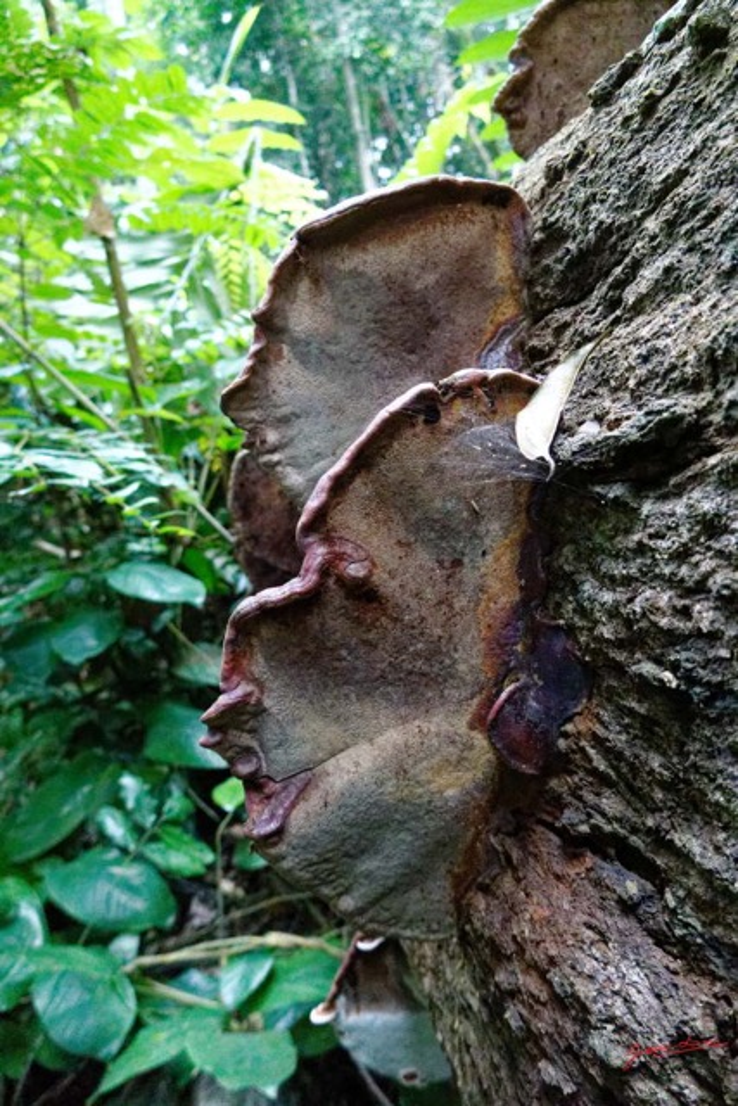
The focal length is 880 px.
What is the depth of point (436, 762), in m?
0.35
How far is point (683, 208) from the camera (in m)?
0.32
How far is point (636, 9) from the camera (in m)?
0.43
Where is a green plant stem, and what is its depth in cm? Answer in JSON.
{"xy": [232, 949], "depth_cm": 61.2}
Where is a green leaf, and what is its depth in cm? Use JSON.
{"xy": [113, 892], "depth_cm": 57.8}
